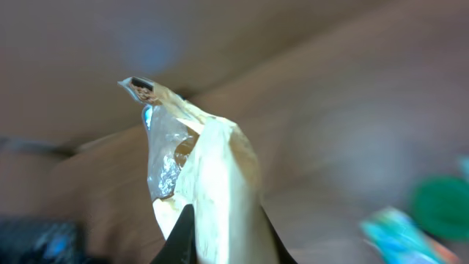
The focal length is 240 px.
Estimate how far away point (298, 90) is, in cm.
47.3
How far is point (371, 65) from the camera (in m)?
0.41
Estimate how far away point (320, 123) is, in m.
0.43
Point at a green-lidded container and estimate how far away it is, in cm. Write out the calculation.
Pixel: (440, 202)
Opposite edges: (440, 177), (440, 237)
Apparent size = 237 - 177 = 60 px
Real size ≈ 6.3 cm
Distance from the camera = focal length × real size / apparent size = 240 × 6.3 / 60 = 25.2 cm
